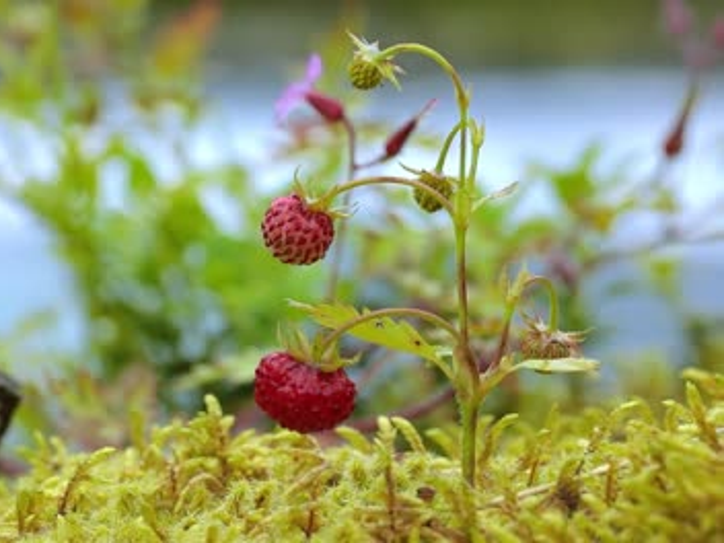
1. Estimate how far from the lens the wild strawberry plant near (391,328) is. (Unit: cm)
roughly 23.8 centimeters
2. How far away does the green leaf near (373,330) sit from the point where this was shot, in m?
roughly 0.241 meters
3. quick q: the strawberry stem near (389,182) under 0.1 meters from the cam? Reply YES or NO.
NO
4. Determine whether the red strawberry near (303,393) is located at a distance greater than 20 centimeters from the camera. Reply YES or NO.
YES
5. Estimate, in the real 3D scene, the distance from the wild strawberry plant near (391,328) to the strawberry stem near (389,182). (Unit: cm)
roughly 1.9 centimeters
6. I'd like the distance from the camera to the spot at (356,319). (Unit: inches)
roughly 9.2 inches
